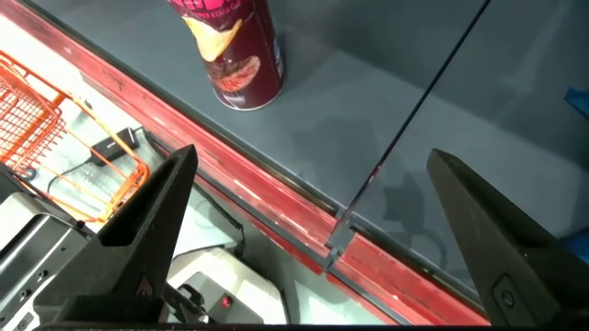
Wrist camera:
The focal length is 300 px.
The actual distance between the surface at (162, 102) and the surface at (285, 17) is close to 15 cm.
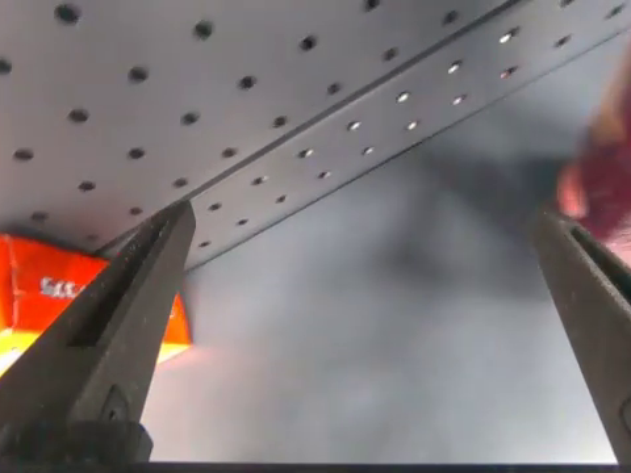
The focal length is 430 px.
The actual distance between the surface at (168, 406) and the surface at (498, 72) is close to 23 cm.
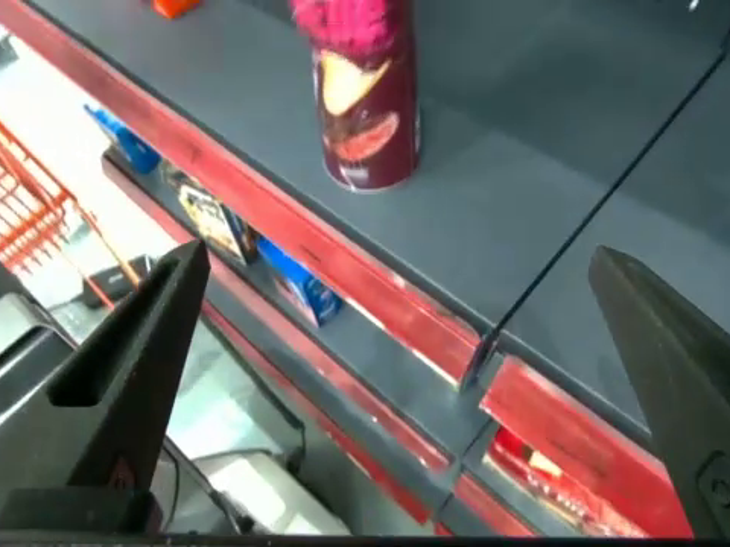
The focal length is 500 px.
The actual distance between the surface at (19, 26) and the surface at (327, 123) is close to 45 cm.
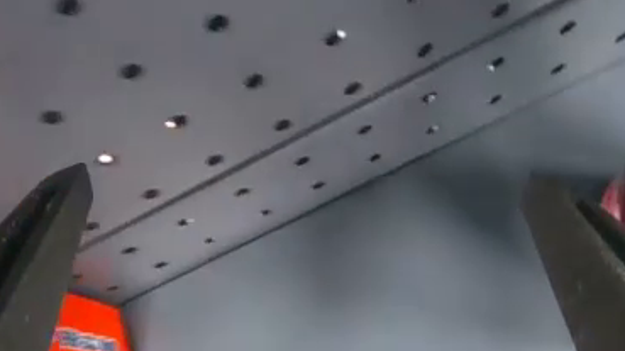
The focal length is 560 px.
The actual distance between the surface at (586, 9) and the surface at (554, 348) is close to 11 cm.
